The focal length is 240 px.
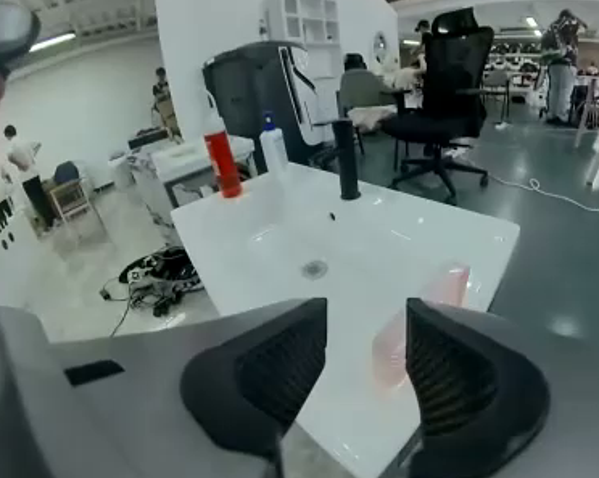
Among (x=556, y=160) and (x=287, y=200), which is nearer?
(x=287, y=200)

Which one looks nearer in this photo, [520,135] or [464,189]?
[464,189]

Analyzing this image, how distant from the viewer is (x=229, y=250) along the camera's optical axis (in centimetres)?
47.2

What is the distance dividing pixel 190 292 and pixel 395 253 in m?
1.539

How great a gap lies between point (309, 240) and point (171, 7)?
2.062 metres

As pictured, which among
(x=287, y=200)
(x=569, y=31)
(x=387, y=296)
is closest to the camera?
(x=387, y=296)

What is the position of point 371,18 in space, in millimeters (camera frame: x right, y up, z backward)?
(968, 3533, -2789)

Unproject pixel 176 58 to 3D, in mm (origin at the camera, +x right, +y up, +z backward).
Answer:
(-990, 1233, -1469)

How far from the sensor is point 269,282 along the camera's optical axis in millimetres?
383

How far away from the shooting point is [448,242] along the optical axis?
1.118 feet

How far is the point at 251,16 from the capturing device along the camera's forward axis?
1.933 m

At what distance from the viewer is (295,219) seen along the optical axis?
511 millimetres

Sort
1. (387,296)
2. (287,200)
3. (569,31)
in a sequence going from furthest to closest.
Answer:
1. (569,31)
2. (287,200)
3. (387,296)

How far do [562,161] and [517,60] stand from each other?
4.133m

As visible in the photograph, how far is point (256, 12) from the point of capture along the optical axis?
1.928 metres

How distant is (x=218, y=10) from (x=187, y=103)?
111.4cm

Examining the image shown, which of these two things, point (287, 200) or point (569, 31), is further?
point (569, 31)

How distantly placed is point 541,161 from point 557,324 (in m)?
1.564

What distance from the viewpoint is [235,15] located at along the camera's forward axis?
6.045 ft

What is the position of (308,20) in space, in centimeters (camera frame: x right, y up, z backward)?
(-5.1, 254.2, -218.5)

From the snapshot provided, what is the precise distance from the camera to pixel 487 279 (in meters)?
0.266

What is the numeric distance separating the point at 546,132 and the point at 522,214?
208.0cm

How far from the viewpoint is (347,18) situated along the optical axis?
253.9 cm
